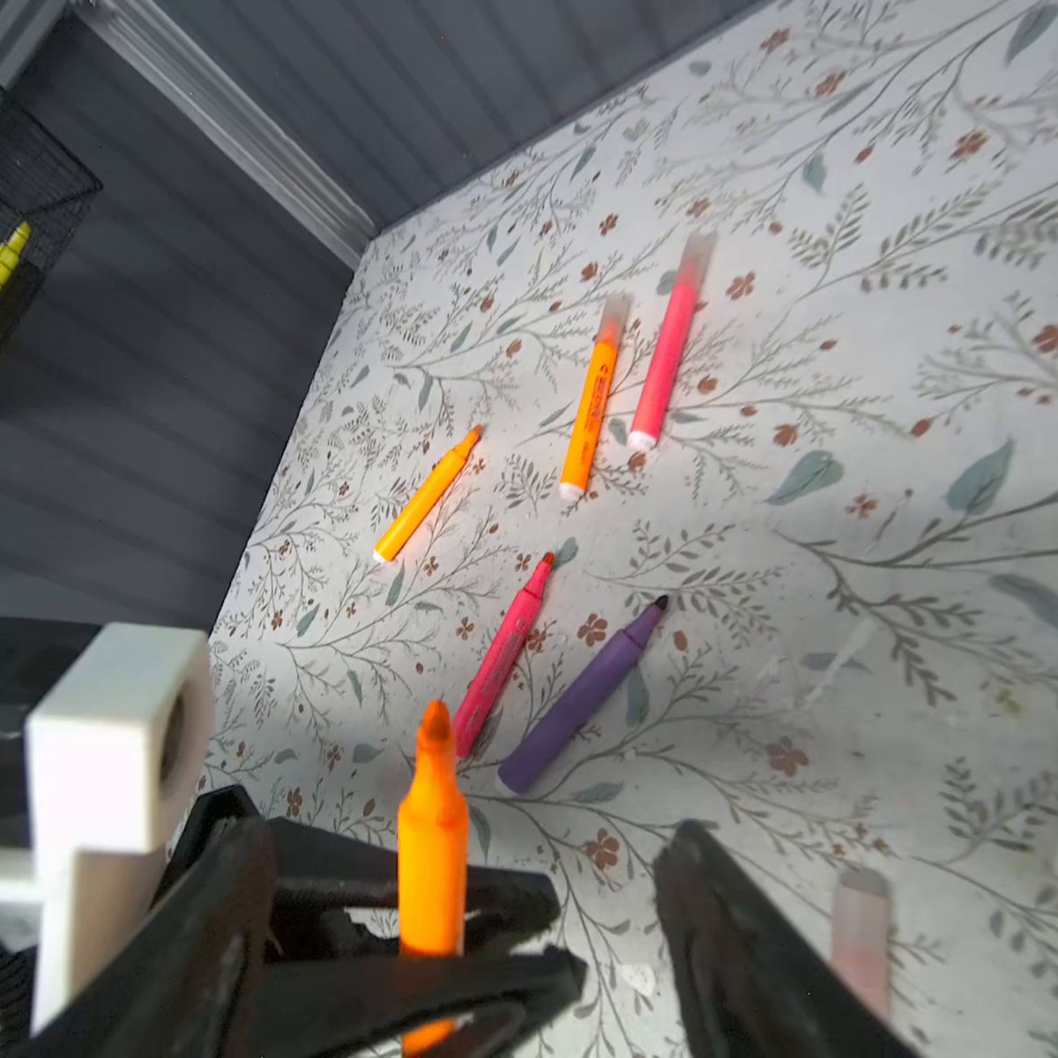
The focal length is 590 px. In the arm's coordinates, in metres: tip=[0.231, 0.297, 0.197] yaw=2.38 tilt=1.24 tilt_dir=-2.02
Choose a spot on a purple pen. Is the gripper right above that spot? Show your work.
Purple pen: pixel (600, 677)
Spot straight below the gripper: (809, 928)
Error right in the picture ≈ -0.058 m
Error up in the picture ≈ 0.099 m
Picture right, in the arm's axes = (cos(yaw), sin(yaw)) = (cos(2.38), sin(2.38)) = (-0.724, 0.690)
Picture up, in the arm's axes = (-sin(yaw), cos(yaw)) = (-0.690, -0.724)
Move = error right · picture right + error up · picture up = -0.058 · (-0.724, 0.690) + 0.099 · (-0.690, -0.724) = (-0.026, -0.112) m
Goal = tip + move = (0.231, 0.297) + (-0.026, -0.112) = (0.205, 0.185) m
Distance to move = √((-0.026)² + (-0.112)²) = 0.115 m
Lined up (within 0.02 m)? 0.115 ≥ 0.02, so no
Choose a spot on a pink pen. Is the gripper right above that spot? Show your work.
Pink pen: pixel (677, 321)
Spot straight below the gripper: (809, 928)
Error right in the picture ≈ 0.028 m, after correcting for the viewing angle (in raw pixels, the point is left of the landing spot)
Error up in the picture ≈ 0.272 m
Picture right, in the arm's axes = (cos(yaw), sin(yaw)) = (cos(2.38), sin(2.38)) = (-0.724, 0.690)
Picture up, in the arm's axes = (-sin(yaw), cos(yaw)) = (-0.690, -0.724)
Move = error right · picture right + error up · picture up = 0.028 · (-0.724, 0.690) + 0.272 · (-0.690, -0.724) = (-0.208, -0.178) m
Goal = tip + move = (0.231, 0.297) + (-0.208, -0.178) = (0.023, 0.119) m
Distance to move = √((-0.208)² + (-0.178)²) = 0.274 m
Lined up (within 0.02 m)? 0.274 ≥ 0.02, so no
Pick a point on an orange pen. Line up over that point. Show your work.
Orange pen: pixel (448, 468)
Spot straight below the gripper: (809, 928)
Error right in the picture ≈ -0.153 m
Error up in the picture ≈ 0.275 m
Picture right, in the arm's axes = (cos(yaw), sin(yaw)) = (cos(2.38), sin(2.38)) = (-0.724, 0.690)
Picture up, in the arm's axes = (-sin(yaw), cos(yaw)) = (-0.690, -0.724)
Move = error right · picture right + error up · picture up = -0.153 · (-0.724, 0.690) + 0.275 · (-0.690, -0.724) = (-0.079, -0.305) m
Goal = tip + move = (0.231, 0.297) + (-0.079, -0.305) = (0.152, -0.008) m
Distance to move = √((-0.079)² + (-0.305)²) = 0.315 m
Lined up to begin with (within 0.02 m)? 0.315 ≥ 0.02, so no
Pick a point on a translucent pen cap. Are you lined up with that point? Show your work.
Translucent pen cap: pixel (613, 324)
Spot straight below the gripper: (809, 928)
Error right in the picture ≈ -0.010 m
Error up in the picture ≈ 0.304 m
Picture right, in the arm's axes = (cos(yaw), sin(yaw)) = (cos(2.38), sin(2.38)) = (-0.724, 0.690)
Picture up, in the arm's axes = (-sin(yaw), cos(yaw)) = (-0.690, -0.724)
Move = error right · picture right + error up · picture up = -0.010 · (-0.724, 0.690) + 0.304 · (-0.690, -0.724) = (-0.203, -0.227) m
Goal = tip + move = (0.231, 0.297) + (-0.203, -0.227) = (0.028, 0.070) m
Distance to move = √((-0.203)² + (-0.227)²) = 0.305 m
Lined up (within 0.02 m)? 0.305 ≥ 0.02, so no
